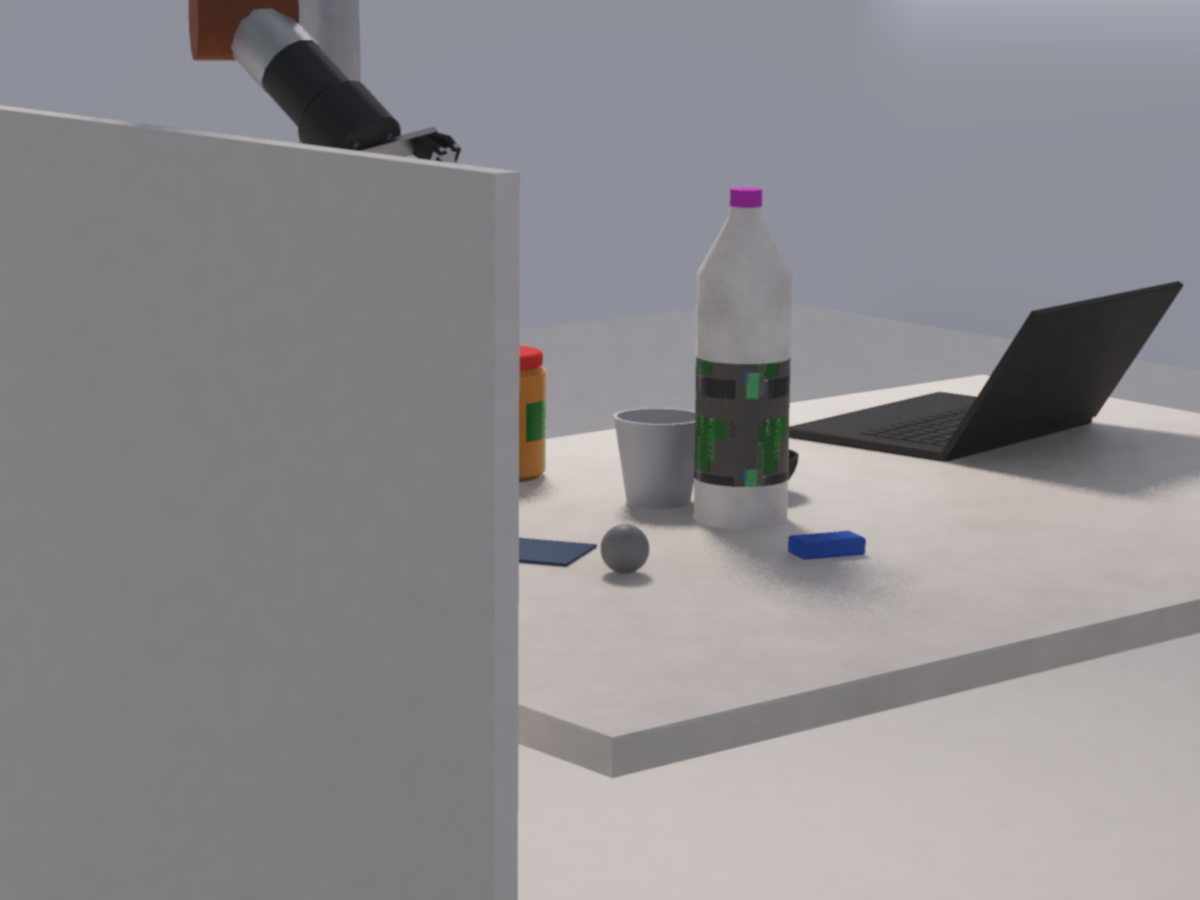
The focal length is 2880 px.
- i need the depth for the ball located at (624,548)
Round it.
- About 2.5 metres
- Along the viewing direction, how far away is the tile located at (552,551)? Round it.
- About 2.6 metres
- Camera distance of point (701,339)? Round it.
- About 2.7 metres
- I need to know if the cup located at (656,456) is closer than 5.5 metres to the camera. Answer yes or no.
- Yes
